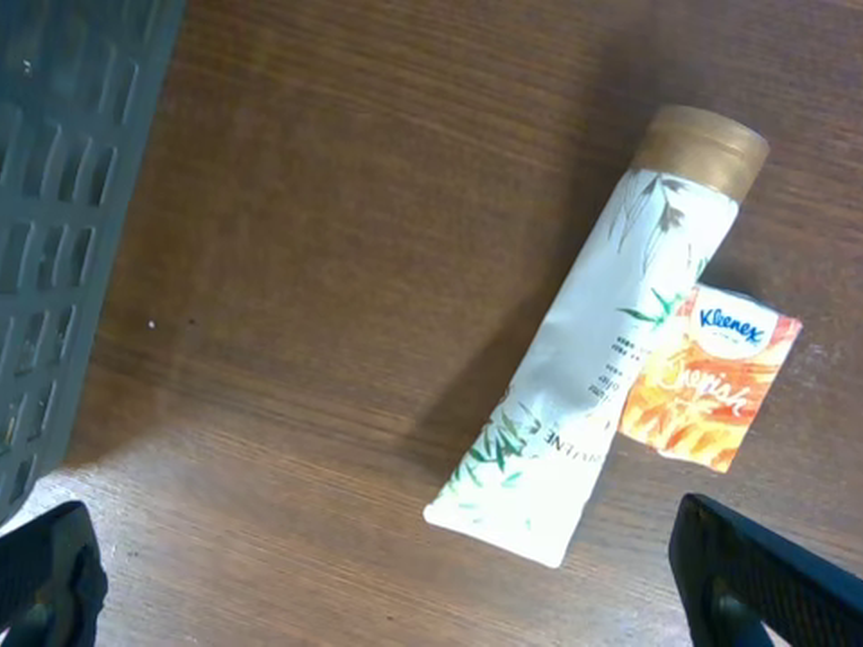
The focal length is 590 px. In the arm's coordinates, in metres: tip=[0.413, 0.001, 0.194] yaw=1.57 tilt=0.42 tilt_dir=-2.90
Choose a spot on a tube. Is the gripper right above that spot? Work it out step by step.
Tube: pixel (601, 342)
Where the gripper would land: (429, 372)
Offset right in the picture ≈ 0.075 m
Offset up in the picture ≈ 0.018 m
Picture right, in the arm's axes = (cos(yaw), sin(yaw)) = (cos(1.57), sin(1.57)) = (0.001, 1.000)
Picture up, in the arm's axes = (-sin(yaw), cos(yaw)) = (-1.000, 0.001)
Move = offset right × picture right + offset up × picture up = 0.075 × (0.001, 1.000) + 0.018 × (-1.000, 0.001) = (-0.018, 0.075) m
Target = tip + move = (0.413, 0.001) + (-0.018, 0.075) = (0.395, 0.076) m
Distance to move = √((-0.018)² + 0.075²) = 0.077 m
Lined up (within 0.02 m)? 0.077 ≥ 0.02, so no
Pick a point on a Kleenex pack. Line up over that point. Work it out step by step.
Kleenex pack: pixel (711, 376)
Where the gripper would land: (429, 372)
Offset right in the picture ≈ 0.124 m
Offset up in the picture ≈ 0.003 m
Picture right, in the arm's axes = (cos(yaw), sin(yaw)) = (cos(1.57), sin(1.57)) = (0.001, 1.000)
Picture up, in the arm's axes = (-sin(yaw), cos(yaw)) = (-1.000, 0.001)
Move = offset right × picture right + offset up × picture up = 0.124 × (0.001, 1.000) + 0.003 × (-1.000, 0.001) = (-0.003, 0.124) m
Target = tip + move = (0.413, 0.001) + (-0.003, 0.124) = (0.410, 0.125) m
Distance to move = √((-0.003)² + 0.124²) = 0.124 m
Lined up before the move (within 0.02 m)? 0.124 ≥ 0.02, so no
